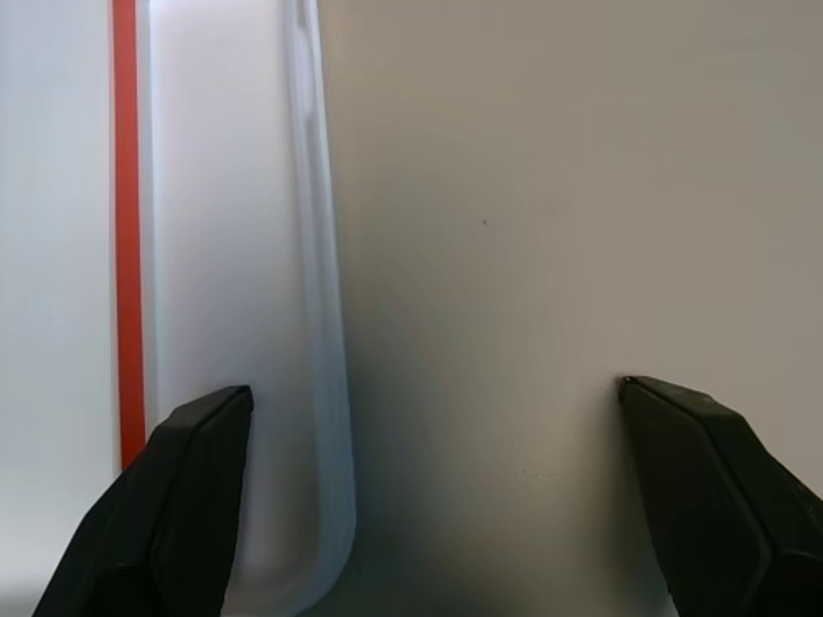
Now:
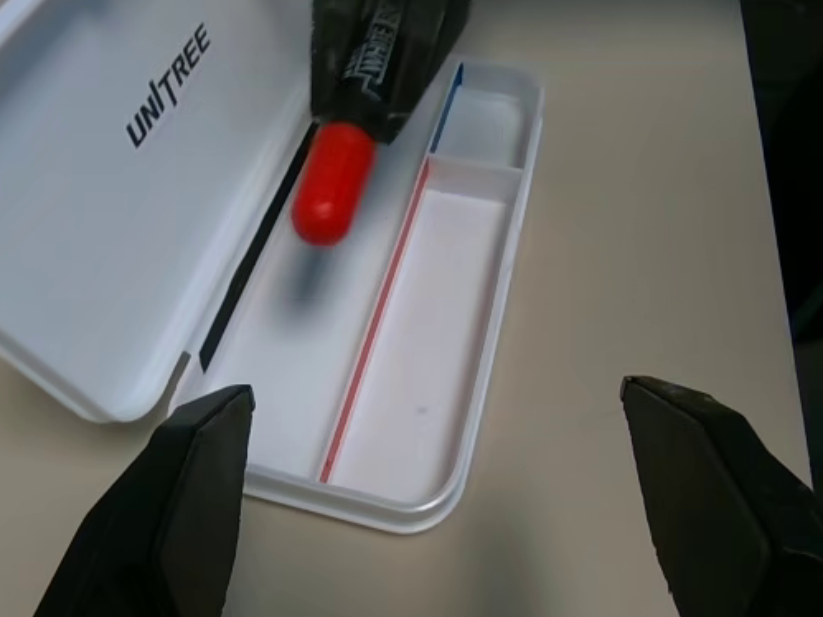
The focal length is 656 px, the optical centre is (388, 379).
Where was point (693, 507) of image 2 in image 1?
on the gripper
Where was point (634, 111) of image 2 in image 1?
out of view
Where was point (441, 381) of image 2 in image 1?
hidden
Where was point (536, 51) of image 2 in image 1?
out of view
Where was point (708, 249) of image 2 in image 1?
out of view
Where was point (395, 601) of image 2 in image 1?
out of view
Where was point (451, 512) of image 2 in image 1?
out of view
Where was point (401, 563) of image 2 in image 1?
out of view
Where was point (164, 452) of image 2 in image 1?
on the gripper
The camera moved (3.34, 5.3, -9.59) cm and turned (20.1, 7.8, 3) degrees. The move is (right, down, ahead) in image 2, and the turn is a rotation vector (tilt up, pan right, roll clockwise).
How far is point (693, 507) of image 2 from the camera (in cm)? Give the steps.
Same point in image 1: it moves with the camera, so can't triangulate
Depth by eye ~ 9.5 cm
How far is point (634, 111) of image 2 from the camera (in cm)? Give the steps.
Same point in image 1: out of view, so can't triangulate
Depth by eye ~ 28.3 cm
